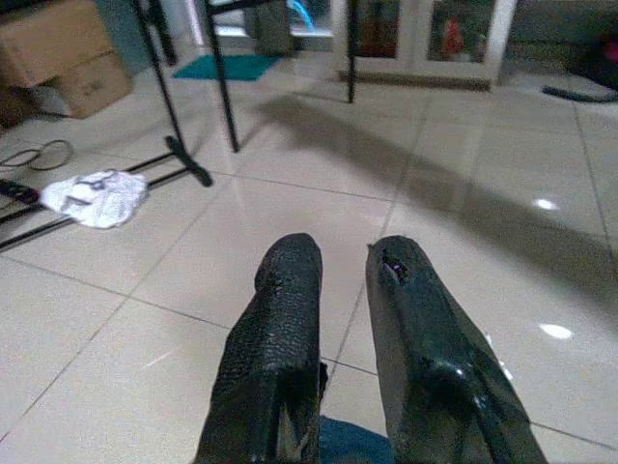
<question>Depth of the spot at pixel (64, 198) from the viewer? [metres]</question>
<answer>1.30</answer>
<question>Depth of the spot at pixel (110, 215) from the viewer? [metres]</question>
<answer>1.24</answer>
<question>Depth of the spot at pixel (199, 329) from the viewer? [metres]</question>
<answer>0.94</answer>
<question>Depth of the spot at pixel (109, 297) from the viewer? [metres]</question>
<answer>1.02</answer>
